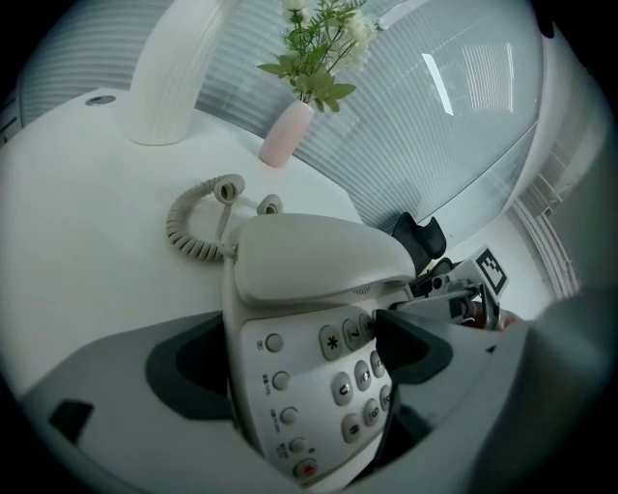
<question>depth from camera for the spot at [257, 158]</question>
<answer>Estimated at 23.7 centimetres.</answer>
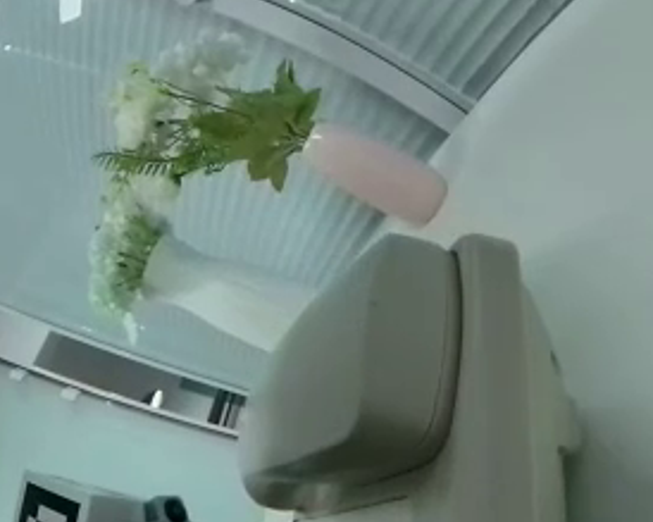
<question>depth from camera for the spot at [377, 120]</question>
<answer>Estimated at 45.3 centimetres.</answer>
